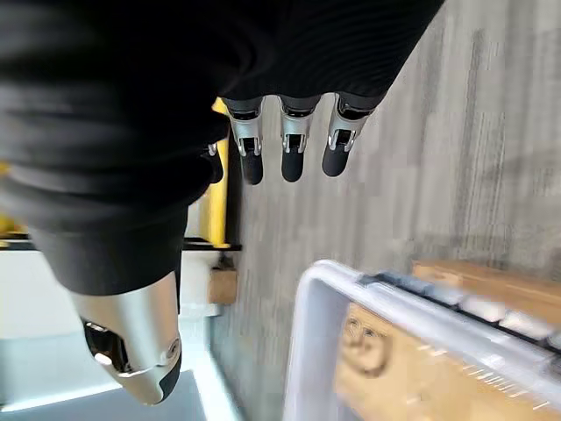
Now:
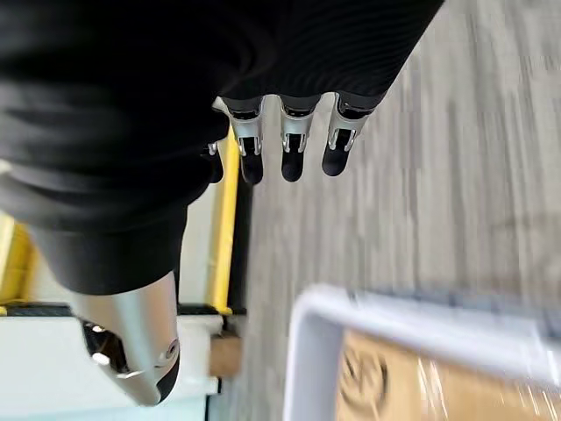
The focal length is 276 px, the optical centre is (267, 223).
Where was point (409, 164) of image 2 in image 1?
[423, 107]
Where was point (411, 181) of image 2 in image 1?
[422, 127]
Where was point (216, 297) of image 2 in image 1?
[213, 235]
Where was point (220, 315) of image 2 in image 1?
[217, 251]
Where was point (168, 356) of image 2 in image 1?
on the gripper
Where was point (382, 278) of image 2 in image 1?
[379, 227]
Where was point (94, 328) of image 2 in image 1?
on the gripper
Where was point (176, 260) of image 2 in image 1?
on the gripper
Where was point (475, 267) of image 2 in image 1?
[474, 224]
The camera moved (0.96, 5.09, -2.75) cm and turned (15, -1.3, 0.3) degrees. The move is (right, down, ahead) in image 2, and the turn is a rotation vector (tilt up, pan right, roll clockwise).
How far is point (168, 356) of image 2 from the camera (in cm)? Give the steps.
Match in image 1: it moves with the camera, so can't triangulate
Depth ≈ 8.9 cm
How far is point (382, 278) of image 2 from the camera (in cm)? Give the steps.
Match in image 1: (379, 227)
Lens distortion: small
Corrected for the turn = (379, 227) rotated by (-15, 1.3, -0.3) degrees = (391, 301)
Shift in y = 301 - 278 = 23 px
Pixels from centre = 301 - 223 = 78 px
Depth = (focal length * move down - pixels from centre * move ahead) / shift = (276 * 5.09 - 78 * (-2.75)) / 23 = (1404.84 - (-214.5)) / 23 = 1619.34 / 23 = 70.4 cm
